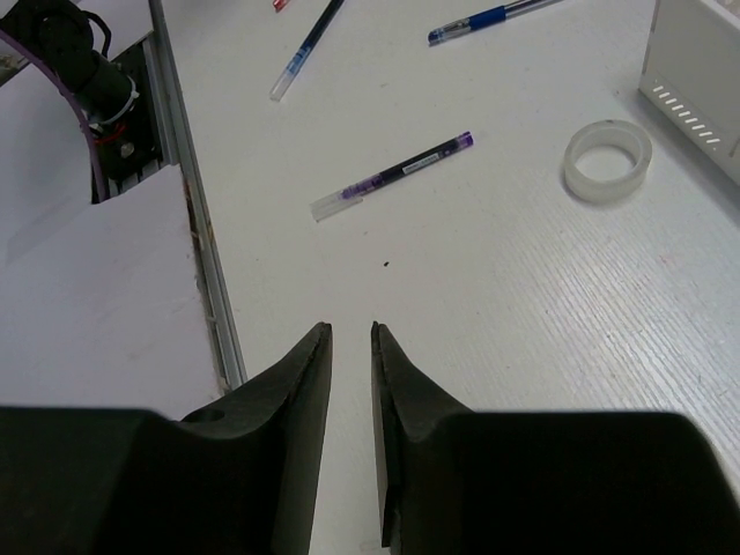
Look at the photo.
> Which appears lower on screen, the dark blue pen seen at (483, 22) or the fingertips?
the fingertips
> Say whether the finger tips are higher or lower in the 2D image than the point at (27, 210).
lower
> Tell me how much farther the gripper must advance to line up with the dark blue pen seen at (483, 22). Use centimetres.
about 33.0 cm
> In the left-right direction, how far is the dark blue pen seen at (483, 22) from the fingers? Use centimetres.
right: 10.0 cm
